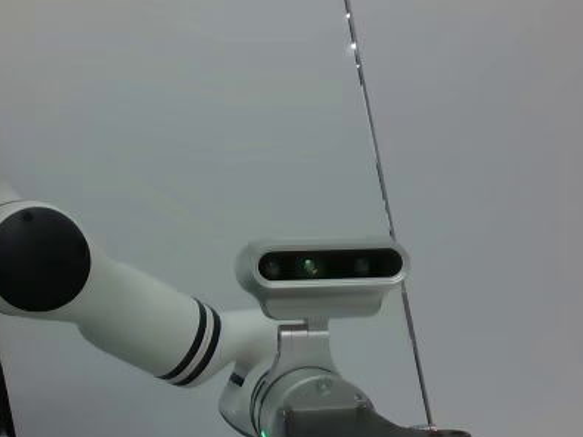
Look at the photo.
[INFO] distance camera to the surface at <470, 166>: 850 mm
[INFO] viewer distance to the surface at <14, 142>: 852 mm
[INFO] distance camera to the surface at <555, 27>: 849 mm
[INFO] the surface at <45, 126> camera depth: 852 mm
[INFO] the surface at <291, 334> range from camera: 528 mm
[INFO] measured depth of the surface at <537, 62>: 848 mm
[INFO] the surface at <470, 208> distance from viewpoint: 852 mm
